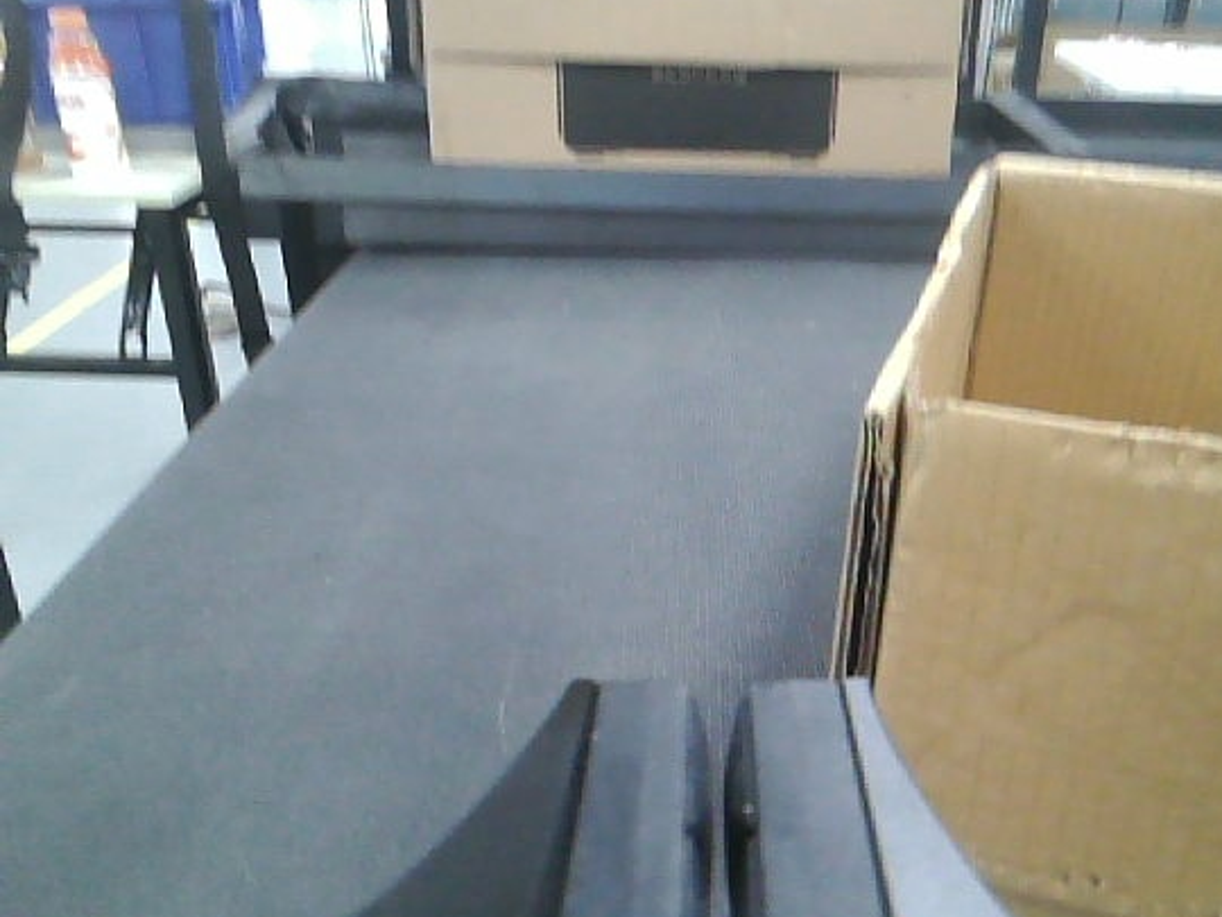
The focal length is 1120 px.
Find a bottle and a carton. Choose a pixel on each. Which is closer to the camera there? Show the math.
Bottle: pixel (82, 84), depth ≈ 147.4 cm
Carton: pixel (1143, 614), depth ≈ 27.7 cm
Comparison: 27.7 < 147.4
Closer: carton
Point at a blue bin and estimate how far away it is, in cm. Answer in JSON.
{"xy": [132, 21], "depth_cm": 155.3}
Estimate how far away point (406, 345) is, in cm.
85.9
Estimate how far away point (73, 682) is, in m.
0.498
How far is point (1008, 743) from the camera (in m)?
0.303
